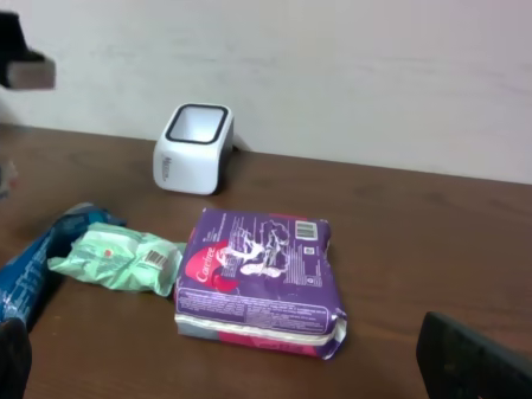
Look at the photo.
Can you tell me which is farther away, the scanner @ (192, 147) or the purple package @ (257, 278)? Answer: The scanner.
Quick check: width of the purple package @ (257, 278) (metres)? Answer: 0.115 metres.
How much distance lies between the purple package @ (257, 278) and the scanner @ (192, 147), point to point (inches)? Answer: 9.5 inches.
